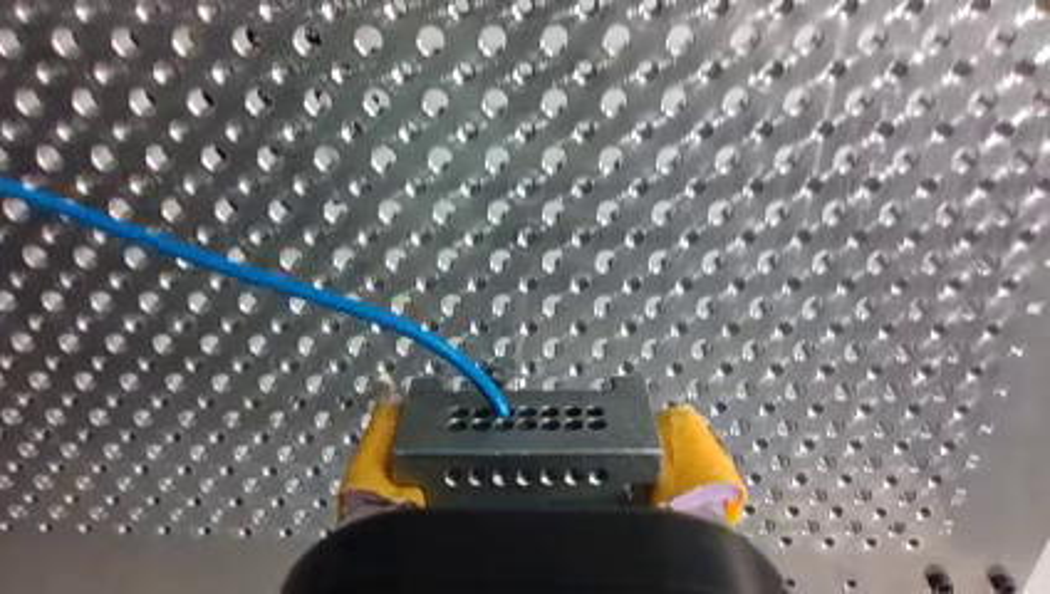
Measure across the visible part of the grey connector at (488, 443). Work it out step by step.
True span ≈ 4.1 cm
Endpoints: (394, 443), (657, 443)
Span in the image = 657 − 394 = 263 px
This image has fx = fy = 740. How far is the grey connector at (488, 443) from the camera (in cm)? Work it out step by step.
Depth = focal length × true span ÷ span in the image = 740 × 4.1 ÷ 263 = 11.5 cm
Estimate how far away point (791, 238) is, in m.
0.275
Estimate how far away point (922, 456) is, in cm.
32.7
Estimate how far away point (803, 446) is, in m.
0.327
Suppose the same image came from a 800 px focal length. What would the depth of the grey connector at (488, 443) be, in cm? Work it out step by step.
Depth = focal length × true span ÷ span in the image = 800 × 4.1 ÷ 263 = 12.5 cm
